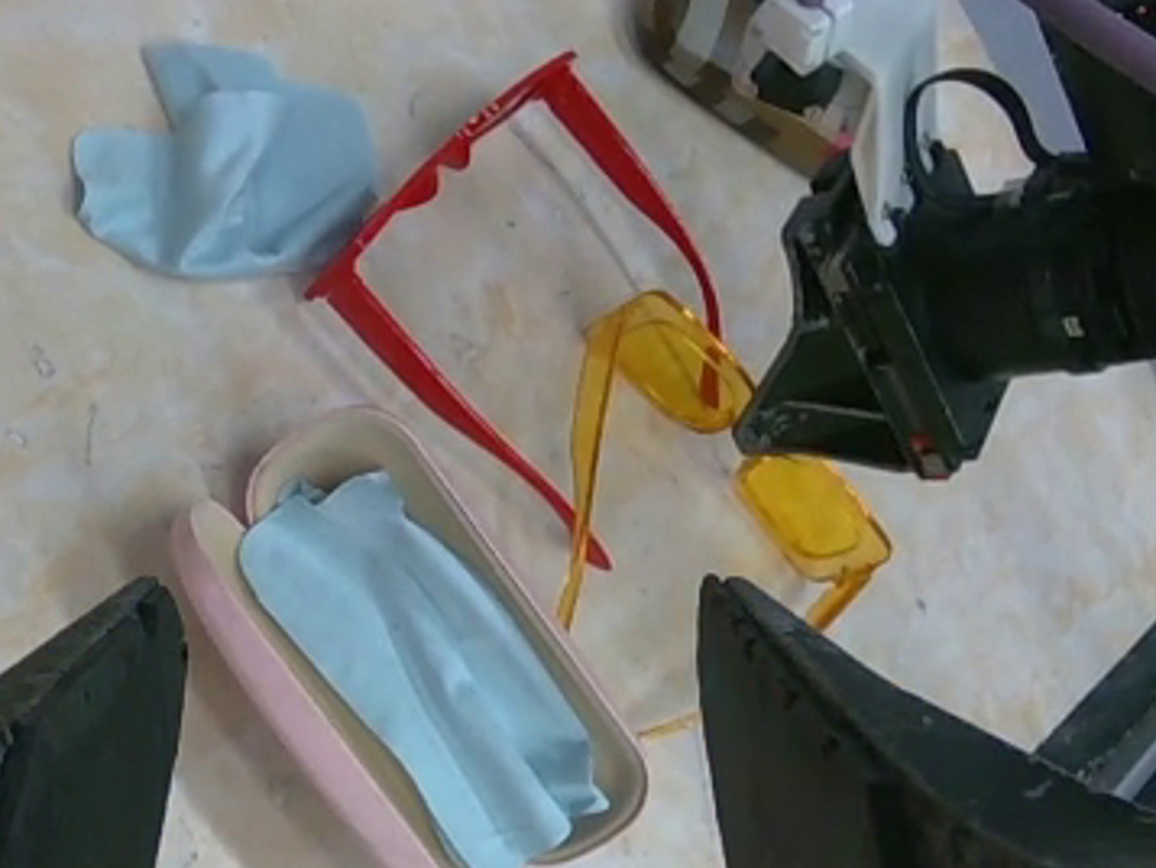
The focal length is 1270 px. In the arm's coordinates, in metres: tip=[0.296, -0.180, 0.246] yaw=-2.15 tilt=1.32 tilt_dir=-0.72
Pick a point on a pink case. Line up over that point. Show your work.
Pink case: at (357, 772)
Where the gripper would land: (29, 821)
Offset right in the image ≈ 0.074 m
Offset up in the image ≈ 0.013 m
Image right, in the arm's axes = (cos(yaw), sin(yaw)) = (cos(-2.15), sin(-2.15)) = (-0.547, -0.837)
Image up, in the arm's axes = (-sin(yaw), cos(yaw)) = (0.837, -0.547)
Move = offset right * image right + offset up * image up = 0.074 * (-0.547, -0.837) + 0.013 * (0.837, -0.547) = (-0.030, -0.069) m
New position = tip + move = (0.296, -0.180) + (-0.030, -0.069) = (0.266, -0.249) m
Length of the move = sqrt((-0.030)^2 + (-0.069)^2) = 0.075 m
Already lined up (within 0.02 m)? 0.075 >= 0.02, so no
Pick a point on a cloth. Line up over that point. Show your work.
Cloth: at (406, 633)
Where the gripper would land: (29, 821)
Offset right in the image ≈ 0.104 m
Offset up in the image ≈ 0.062 m
Image right, in the arm's axes = (cos(yaw), sin(yaw)) = (cos(-2.15), sin(-2.15)) = (-0.547, -0.837)
Image up, in the arm's axes = (-sin(yaw), cos(yaw)) = (0.837, -0.547)
Move = offset right * image right + offset up * image up = 0.104 * (-0.547, -0.837) + 0.062 * (0.837, -0.547) = (-0.005, -0.121) m
New position = tip + move = (0.296, -0.180) + (-0.005, -0.121) = (0.291, -0.301) m
Length of the move = sqrt((-0.005)^2 + (-0.121)^2) = 0.121 m
Already lined up (within 0.02 m)? 0.121 >= 0.02, so no
